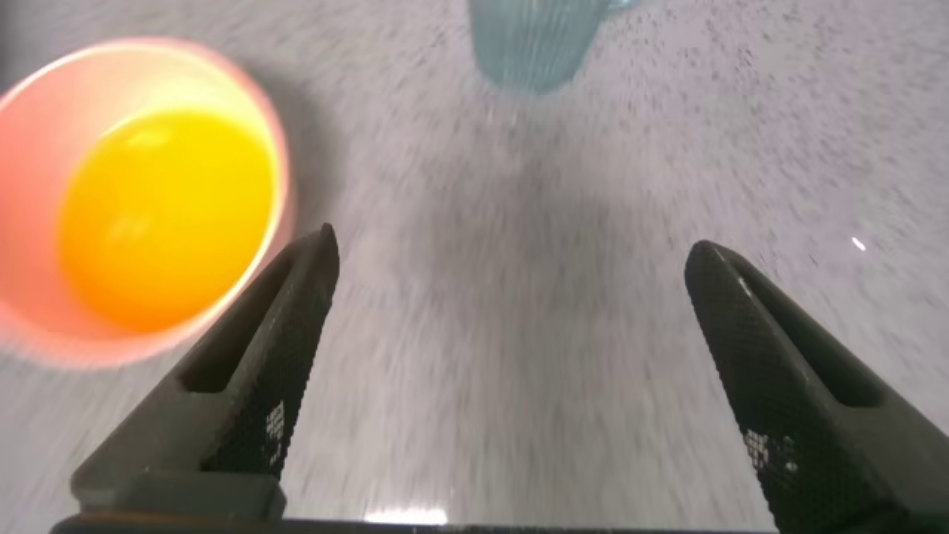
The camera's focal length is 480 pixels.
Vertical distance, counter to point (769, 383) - 18.1 cm
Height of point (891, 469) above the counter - 20.2 cm
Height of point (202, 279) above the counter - 2.4 cm
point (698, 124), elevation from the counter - 0.0 cm
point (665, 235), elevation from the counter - 0.0 cm
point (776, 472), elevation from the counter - 18.1 cm
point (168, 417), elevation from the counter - 19.9 cm
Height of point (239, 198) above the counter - 2.5 cm
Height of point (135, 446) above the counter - 20.3 cm
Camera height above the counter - 27.3 cm
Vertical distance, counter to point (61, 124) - 5.4 cm
